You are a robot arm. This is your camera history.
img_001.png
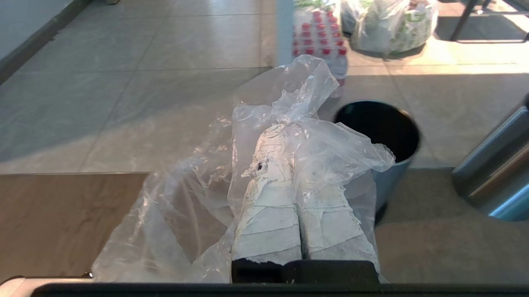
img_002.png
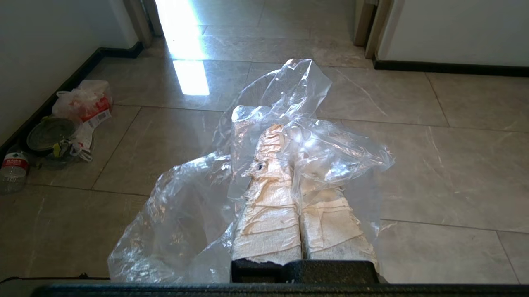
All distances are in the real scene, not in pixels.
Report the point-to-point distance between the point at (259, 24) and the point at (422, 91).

0.975 m

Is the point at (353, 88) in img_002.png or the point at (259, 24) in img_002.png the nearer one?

the point at (353, 88) in img_002.png

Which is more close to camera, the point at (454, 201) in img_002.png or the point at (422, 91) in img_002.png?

the point at (454, 201) in img_002.png

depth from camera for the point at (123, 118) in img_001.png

1.068 m

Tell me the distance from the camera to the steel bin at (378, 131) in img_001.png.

0.696 m

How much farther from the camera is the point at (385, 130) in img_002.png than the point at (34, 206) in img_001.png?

0.181 m

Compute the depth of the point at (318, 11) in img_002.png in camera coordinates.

1.686 m

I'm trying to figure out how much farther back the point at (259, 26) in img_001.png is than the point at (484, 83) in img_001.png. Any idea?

0.389 m

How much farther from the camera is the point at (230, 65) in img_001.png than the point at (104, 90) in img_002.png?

0.245 m

